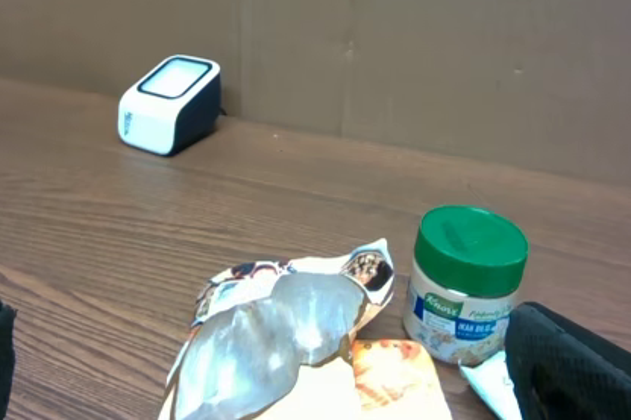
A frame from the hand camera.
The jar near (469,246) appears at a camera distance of 11.7in.
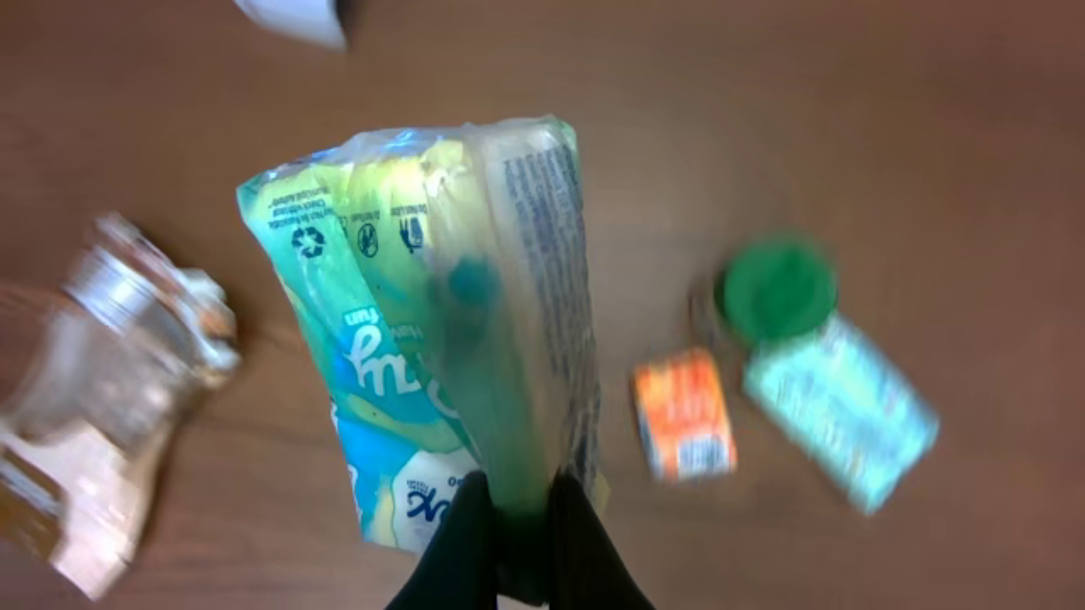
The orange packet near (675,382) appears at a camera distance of 14.6in.
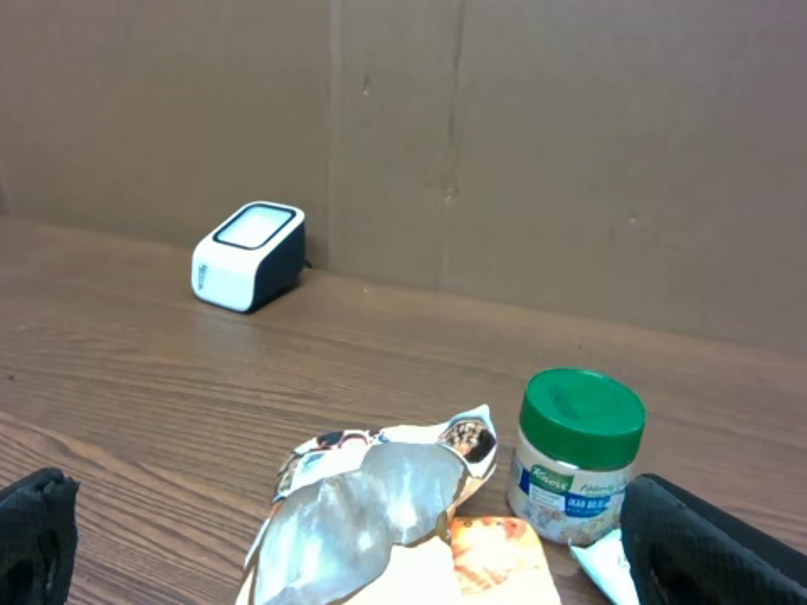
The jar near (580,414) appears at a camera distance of 11.7in.
